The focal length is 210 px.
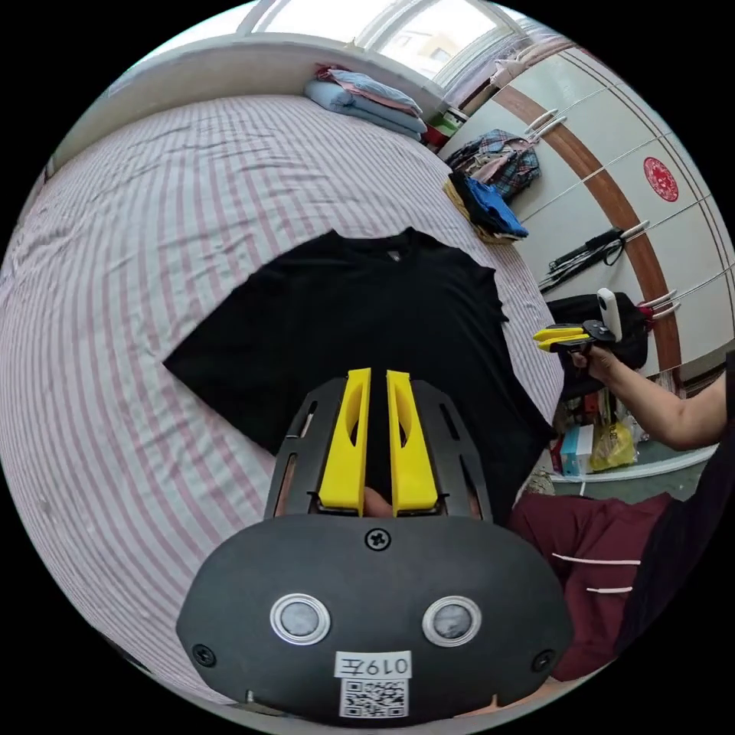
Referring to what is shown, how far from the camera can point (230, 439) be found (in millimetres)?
276

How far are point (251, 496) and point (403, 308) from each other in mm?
463

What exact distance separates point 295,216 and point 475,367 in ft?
1.934

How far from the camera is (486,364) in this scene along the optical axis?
21.70 inches

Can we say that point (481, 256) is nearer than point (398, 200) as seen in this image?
No

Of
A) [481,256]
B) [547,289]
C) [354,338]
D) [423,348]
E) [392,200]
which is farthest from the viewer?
[547,289]

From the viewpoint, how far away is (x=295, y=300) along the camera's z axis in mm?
365

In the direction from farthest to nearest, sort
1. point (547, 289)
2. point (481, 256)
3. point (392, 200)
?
point (547, 289) → point (481, 256) → point (392, 200)

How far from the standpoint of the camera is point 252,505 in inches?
10.51

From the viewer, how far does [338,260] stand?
1.377ft

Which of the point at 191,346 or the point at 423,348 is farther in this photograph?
the point at 423,348

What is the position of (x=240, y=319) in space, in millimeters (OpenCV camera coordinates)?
(-220, -93, 319)

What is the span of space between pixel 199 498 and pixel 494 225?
1231 mm

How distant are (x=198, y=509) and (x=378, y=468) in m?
0.311

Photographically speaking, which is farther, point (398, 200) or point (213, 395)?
point (398, 200)

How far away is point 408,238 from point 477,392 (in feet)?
1.510

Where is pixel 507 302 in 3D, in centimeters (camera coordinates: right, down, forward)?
(53.8, -28.4, 72.7)

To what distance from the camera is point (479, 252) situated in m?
0.735

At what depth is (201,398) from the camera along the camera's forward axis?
268mm

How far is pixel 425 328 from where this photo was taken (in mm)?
482

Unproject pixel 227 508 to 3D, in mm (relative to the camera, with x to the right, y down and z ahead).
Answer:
(-219, 205, 248)

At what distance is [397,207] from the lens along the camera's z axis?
1.889 feet

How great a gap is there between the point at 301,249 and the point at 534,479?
189.6 cm
